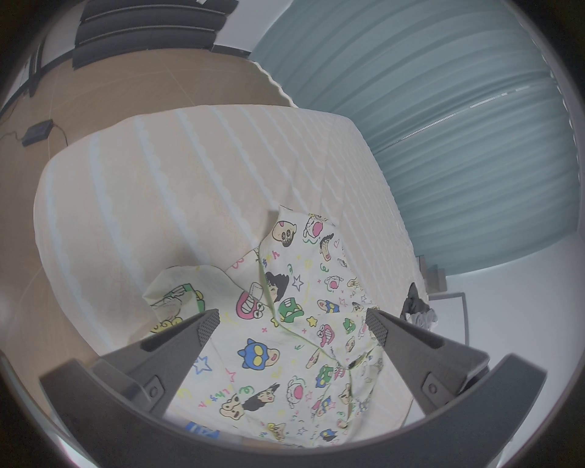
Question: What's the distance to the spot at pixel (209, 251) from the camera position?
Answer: 189 mm

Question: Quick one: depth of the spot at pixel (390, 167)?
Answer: 1192 mm

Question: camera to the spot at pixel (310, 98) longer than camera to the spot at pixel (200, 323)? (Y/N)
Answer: Y

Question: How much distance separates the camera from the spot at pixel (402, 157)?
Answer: 1089 mm

